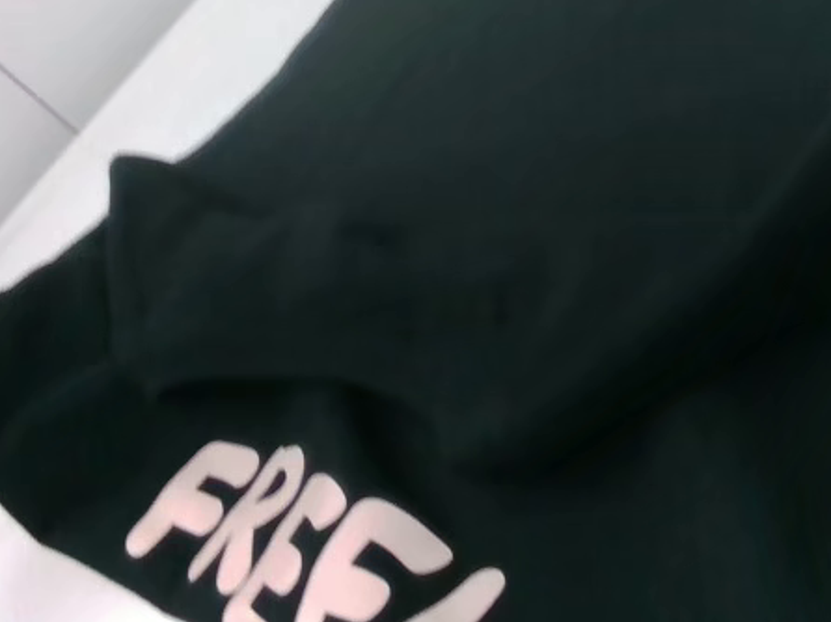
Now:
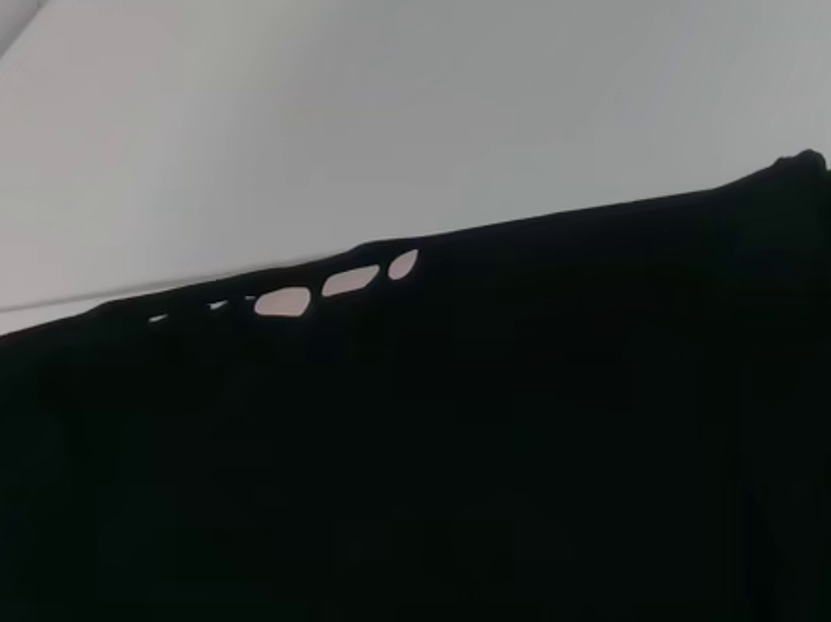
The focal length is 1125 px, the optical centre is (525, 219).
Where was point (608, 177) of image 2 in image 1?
out of view
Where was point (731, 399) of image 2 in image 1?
out of view
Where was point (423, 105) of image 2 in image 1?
out of view
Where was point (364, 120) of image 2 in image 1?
out of view
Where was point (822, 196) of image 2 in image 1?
out of view
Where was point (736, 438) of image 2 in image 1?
out of view
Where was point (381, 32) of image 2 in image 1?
out of view
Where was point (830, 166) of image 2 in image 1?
out of view
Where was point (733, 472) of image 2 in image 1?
out of view
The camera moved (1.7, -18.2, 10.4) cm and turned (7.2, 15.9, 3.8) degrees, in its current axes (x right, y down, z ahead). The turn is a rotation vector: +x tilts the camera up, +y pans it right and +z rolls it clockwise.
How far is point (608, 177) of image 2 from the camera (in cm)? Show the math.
In image 1: out of view, so can't triangulate
Depth: about 43.0 cm
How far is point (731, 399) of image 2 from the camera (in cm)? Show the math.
In image 1: out of view, so can't triangulate
Depth: about 31.6 cm
